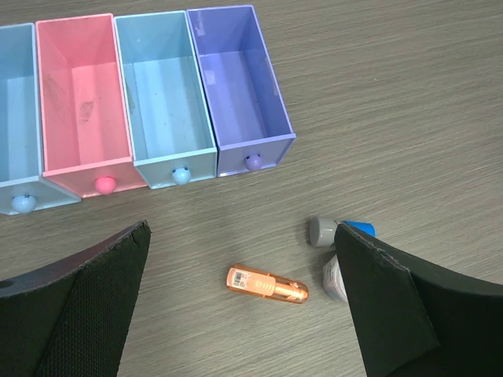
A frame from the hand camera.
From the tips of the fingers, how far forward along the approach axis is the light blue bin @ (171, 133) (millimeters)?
I'd say 199 mm.
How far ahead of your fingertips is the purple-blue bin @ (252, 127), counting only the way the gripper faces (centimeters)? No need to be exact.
Around 21 cm to go.
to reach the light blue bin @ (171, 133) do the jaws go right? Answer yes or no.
no
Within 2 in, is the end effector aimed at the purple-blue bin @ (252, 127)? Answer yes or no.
no
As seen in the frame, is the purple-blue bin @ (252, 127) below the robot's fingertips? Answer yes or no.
No.
